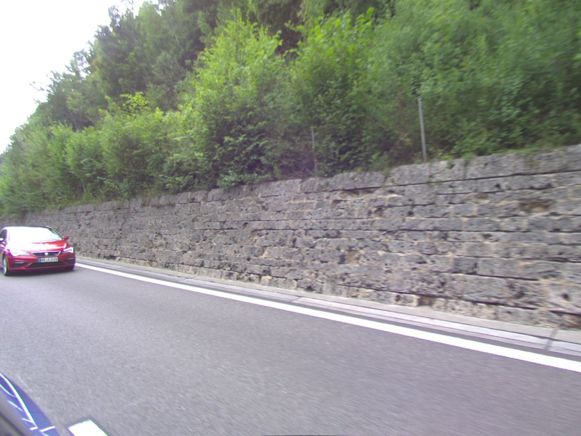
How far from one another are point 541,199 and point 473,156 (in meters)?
1.74

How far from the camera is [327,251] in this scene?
7.01 m

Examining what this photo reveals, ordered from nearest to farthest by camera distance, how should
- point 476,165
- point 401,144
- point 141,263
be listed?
point 476,165 < point 401,144 < point 141,263

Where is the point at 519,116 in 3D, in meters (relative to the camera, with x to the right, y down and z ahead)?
(3.60, -1.55, 5.53)

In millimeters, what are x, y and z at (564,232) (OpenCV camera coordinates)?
(3559, 187, 4551)

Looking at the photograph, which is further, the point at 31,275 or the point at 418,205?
the point at 31,275

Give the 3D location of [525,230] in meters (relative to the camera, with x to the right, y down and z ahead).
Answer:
(3.25, 0.17, 4.89)

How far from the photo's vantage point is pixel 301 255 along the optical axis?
750cm

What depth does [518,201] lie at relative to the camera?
506 centimetres

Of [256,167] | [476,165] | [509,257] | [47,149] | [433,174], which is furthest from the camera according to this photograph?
[47,149]

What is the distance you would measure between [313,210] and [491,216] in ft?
11.4

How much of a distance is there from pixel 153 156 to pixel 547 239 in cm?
1138

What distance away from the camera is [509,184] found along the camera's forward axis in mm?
5158

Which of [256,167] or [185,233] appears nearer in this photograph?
[256,167]

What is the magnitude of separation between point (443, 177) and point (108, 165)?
14.0 meters

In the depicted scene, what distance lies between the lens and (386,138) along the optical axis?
712cm

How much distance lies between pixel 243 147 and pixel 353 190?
150 inches

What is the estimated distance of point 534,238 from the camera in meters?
4.80

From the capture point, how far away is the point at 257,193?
9.00 meters

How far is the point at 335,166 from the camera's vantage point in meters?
7.85

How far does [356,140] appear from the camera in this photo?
759cm

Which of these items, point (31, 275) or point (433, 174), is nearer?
point (433, 174)

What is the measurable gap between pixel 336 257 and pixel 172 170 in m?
7.30
